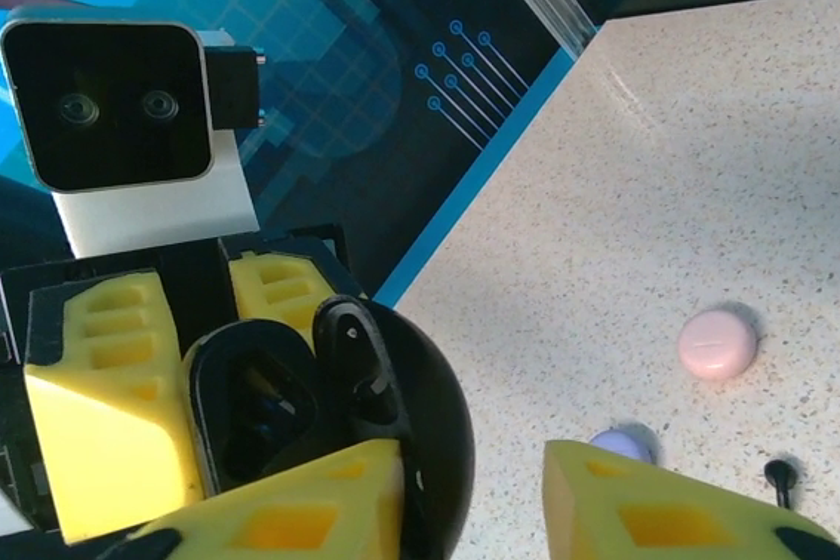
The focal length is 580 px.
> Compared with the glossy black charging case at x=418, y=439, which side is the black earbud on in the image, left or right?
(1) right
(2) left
1
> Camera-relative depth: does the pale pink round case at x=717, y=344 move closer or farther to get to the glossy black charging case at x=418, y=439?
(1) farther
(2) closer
2
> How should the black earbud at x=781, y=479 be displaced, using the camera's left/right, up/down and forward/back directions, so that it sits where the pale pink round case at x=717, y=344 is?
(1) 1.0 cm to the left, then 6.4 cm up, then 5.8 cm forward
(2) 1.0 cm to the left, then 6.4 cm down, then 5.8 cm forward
1
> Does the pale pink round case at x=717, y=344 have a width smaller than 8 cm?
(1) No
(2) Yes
2
